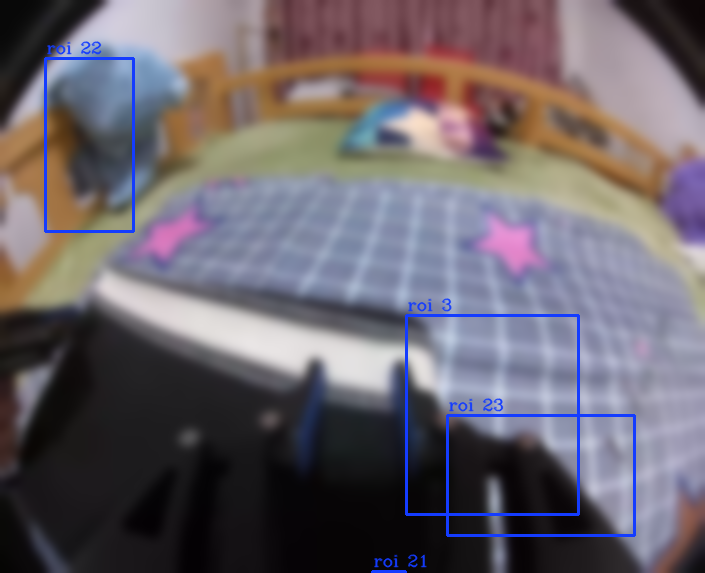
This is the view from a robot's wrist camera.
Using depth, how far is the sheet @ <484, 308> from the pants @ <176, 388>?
roughly 257 mm

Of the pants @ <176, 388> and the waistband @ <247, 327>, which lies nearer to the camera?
Should be the pants.

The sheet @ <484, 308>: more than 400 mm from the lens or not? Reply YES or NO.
NO.

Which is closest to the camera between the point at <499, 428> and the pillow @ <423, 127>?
The point at <499, 428> is closest.

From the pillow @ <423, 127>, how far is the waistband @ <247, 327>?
approx 533 mm

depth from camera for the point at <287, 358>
About 183 mm from the camera.

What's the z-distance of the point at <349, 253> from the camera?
About 279 mm.

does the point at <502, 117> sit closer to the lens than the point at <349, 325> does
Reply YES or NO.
NO.

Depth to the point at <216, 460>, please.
Around 62 mm.

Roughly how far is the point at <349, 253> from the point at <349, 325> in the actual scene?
Around 101 mm.

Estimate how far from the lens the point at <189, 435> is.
Depth: 65 mm.

